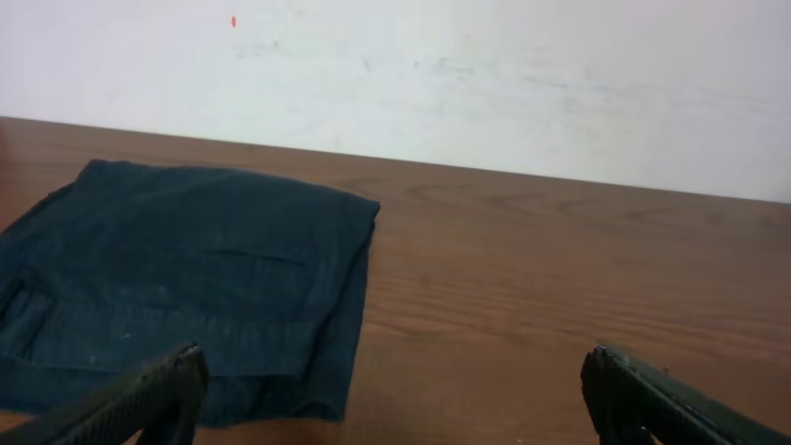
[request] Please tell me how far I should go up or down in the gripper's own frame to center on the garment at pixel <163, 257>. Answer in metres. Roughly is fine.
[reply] Down: 0.08 m.
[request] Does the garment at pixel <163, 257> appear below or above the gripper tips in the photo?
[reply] Above.
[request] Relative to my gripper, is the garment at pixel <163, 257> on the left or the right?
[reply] Left.
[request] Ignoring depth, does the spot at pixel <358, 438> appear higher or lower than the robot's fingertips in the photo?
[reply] Lower.
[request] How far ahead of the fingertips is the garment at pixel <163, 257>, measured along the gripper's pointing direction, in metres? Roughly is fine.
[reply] 0.18 m.
